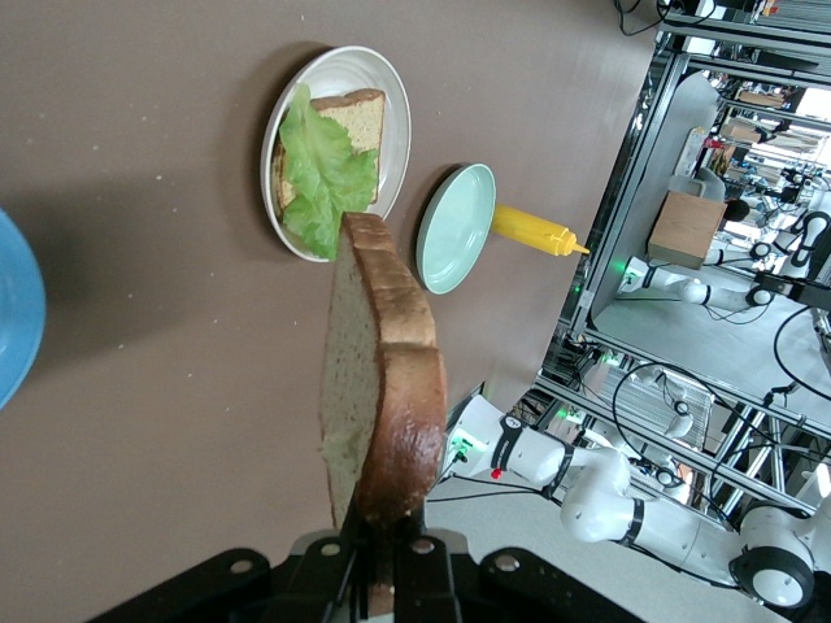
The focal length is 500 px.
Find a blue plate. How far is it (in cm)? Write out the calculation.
Pixel: (455, 230)
Endpoints: (431, 291), (478, 163)
Size in the image = √((478 - 431)² + (291 - 163)²) = 136 px
Actual size ≈ 19.8 cm
Distance from the camera = focal length · actual size / size in the image = 500 · 19.8 / 136 = 72.8 cm
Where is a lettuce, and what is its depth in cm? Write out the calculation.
Pixel: (333, 178)
Endpoints: (328, 118), (328, 258)
Size in the image = 258 - 118 = 140 px
Actual size ≈ 12.4 cm
Distance from the camera = focal length · actual size / size in the image = 500 · 12.4 / 140 = 44.3 cm
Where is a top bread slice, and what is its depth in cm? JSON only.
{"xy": [384, 388], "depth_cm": 12.5}
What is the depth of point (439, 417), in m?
0.129
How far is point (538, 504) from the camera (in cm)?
132.3
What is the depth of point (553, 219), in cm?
123.4
